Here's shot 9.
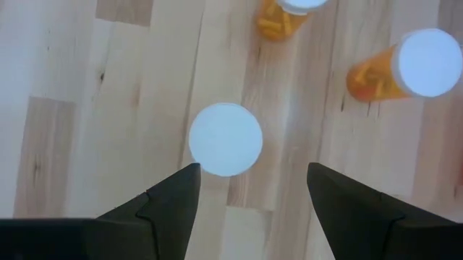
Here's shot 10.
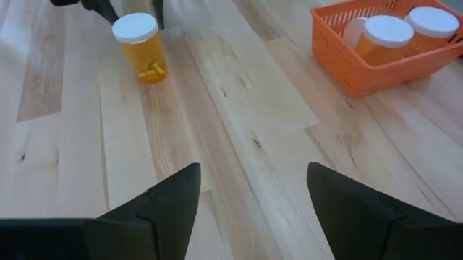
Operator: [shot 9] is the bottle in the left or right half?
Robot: right
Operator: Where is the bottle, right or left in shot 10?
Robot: left
